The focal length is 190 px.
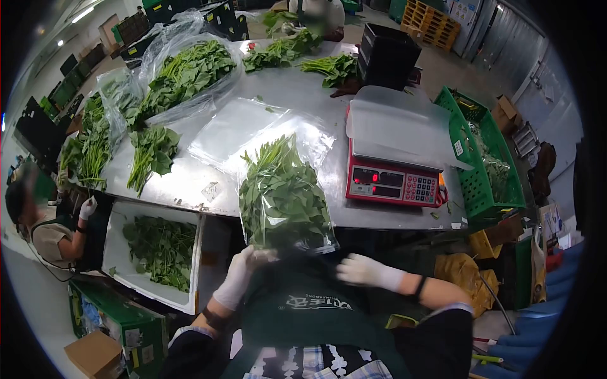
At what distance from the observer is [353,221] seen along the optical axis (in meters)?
0.499

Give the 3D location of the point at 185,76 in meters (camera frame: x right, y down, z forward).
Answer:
(-0.481, -0.493, 0.667)

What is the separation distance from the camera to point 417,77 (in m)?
0.727

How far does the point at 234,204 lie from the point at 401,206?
0.495 metres

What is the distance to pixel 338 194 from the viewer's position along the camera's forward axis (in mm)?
544

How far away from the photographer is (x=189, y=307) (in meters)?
0.554

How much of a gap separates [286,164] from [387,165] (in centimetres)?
27.7

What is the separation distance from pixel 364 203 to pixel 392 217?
9.7 centimetres

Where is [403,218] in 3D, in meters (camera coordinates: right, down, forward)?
(0.324, 0.091, 0.502)

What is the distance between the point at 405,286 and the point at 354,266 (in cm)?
14.4

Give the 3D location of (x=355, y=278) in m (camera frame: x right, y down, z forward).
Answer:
(0.148, 0.217, 0.408)

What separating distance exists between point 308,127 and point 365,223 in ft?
1.161

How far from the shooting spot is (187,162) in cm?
59.9

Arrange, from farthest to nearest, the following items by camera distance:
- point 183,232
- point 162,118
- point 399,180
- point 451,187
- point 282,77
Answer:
point 183,232
point 282,77
point 162,118
point 451,187
point 399,180

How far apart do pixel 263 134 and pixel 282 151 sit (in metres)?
0.143

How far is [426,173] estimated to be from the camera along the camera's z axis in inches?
18.77

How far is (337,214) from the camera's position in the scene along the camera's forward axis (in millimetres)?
510

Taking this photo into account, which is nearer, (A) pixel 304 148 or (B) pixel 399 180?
(B) pixel 399 180

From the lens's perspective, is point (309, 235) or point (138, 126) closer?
point (309, 235)

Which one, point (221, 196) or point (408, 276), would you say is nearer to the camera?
point (408, 276)

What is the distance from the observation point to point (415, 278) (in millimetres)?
364

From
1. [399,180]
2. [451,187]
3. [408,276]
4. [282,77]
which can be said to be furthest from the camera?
[282,77]

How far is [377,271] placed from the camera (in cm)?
40.5
